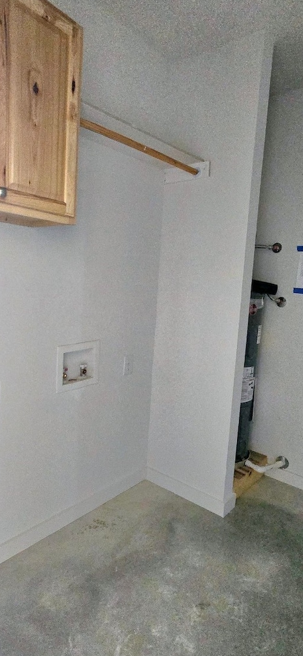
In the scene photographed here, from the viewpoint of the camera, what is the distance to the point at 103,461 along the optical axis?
236 centimetres

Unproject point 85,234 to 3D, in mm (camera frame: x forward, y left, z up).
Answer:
(1981, 348, 497)

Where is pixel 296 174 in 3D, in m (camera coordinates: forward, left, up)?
(2.67, -1.02, 1.09)

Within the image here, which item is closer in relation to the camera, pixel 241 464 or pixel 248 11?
pixel 248 11

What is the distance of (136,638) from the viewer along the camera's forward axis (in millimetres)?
1528

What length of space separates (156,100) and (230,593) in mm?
2718

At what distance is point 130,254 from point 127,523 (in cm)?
156

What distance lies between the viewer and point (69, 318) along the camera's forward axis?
1.98m

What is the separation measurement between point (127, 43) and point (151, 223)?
1.00 metres

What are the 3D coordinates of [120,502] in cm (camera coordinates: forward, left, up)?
(242, 19, -109)

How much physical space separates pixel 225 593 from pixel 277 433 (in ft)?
4.39

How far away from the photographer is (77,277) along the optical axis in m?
1.98

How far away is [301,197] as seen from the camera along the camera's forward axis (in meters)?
2.66

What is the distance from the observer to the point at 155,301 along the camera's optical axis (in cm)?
258

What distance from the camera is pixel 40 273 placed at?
180 cm

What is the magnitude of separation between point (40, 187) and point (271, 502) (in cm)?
236

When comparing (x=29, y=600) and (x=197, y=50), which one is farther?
(x=197, y=50)

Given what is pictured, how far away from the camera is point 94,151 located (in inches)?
76.2

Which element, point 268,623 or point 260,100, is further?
point 260,100

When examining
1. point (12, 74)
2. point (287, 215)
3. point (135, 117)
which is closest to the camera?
point (12, 74)

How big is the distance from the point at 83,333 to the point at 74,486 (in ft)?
2.86

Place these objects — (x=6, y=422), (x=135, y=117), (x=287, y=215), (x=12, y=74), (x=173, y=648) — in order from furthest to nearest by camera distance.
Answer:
(x=287, y=215), (x=135, y=117), (x=6, y=422), (x=173, y=648), (x=12, y=74)

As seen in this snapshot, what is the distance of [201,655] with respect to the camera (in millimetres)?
1485
